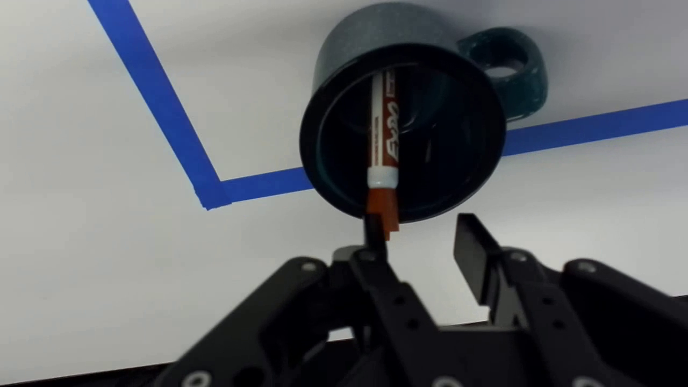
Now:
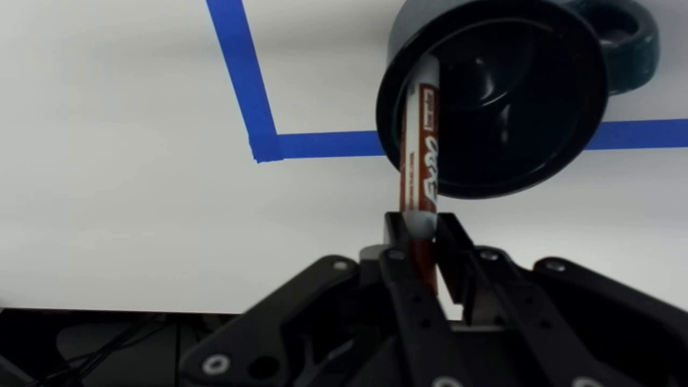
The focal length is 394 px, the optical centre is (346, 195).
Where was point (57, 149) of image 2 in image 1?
[1, 223]
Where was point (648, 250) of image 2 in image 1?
[595, 239]
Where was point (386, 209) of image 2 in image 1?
[342, 235]
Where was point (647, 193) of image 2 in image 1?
[582, 188]
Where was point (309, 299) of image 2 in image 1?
on the gripper
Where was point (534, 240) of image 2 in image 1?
hidden
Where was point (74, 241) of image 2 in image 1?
[35, 309]
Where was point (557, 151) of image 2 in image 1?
[471, 174]
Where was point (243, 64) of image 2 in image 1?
[173, 119]
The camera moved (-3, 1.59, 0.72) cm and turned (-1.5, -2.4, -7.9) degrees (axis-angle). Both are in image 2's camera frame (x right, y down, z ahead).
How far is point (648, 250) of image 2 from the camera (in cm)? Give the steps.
In image 1: (595, 239)
Lens distortion: small
Corrected for the turn = (595, 239) rotated by (1.5, 2.4, 7.9) degrees = (610, 265)
Parallax in x = 610 − 648 = -38 px
Pixels from centre = 610 − 346 = 264 px
Depth = (focal length × move right − pixels from centre × move ahead) ÷ parallax = (394 × (-3) − 264 × 0.72) ÷ (-38) = (-1182 − 190.08) ÷ (-38) = -1372.08 ÷ (-38) = 36.1 cm
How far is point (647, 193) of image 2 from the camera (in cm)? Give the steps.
In image 1: (582, 188)
Lens distortion: small
Corrected for the turn = (582, 188) rotated by (1.5, 2.4, 7.9) degrees = (604, 212)
Parallax in x = 604 − 647 = -43 px
Pixels from centre = 604 − 346 = 258 px
Depth = (focal length × move right − pixels from centre × move ahead) ÷ parallax = (394 × (-3) − 258 × 0.72) ÷ (-43) = (-1182 − 185.76) ÷ (-43) = -1367.76 ÷ (-43) = 31.8 cm
